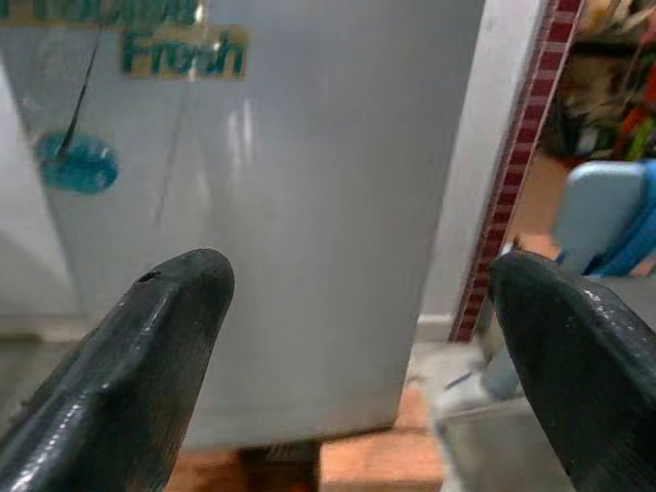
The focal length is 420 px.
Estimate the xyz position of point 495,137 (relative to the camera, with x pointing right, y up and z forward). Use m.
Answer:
(0.366, 0.227, 0.905)

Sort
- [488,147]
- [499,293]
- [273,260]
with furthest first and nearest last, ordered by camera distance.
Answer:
[488,147] > [273,260] > [499,293]

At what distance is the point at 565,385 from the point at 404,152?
393mm

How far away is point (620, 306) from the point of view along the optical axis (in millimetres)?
70

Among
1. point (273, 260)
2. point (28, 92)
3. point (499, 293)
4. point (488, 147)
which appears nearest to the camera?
point (499, 293)

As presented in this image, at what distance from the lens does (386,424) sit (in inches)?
27.90

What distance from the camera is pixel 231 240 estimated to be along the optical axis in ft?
1.510

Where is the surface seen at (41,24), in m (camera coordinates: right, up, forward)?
(-0.227, 0.173, 0.330)

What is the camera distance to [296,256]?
1.603ft

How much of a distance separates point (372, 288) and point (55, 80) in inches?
15.62

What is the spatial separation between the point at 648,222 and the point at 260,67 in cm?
77.2

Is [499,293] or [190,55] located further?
[190,55]

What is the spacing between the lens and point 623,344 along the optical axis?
0.064 metres

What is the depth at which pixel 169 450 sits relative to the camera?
2.88 inches

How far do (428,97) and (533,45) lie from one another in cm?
55.8

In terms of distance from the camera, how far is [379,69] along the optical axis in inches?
15.56

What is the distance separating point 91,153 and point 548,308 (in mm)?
414

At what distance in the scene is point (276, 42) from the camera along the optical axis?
36.2cm

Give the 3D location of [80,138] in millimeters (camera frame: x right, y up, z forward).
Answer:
(-226, 94, 378)

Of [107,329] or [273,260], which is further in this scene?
[273,260]

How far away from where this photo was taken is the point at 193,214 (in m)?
0.436

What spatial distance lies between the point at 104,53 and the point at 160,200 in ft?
0.455

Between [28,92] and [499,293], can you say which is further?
[28,92]
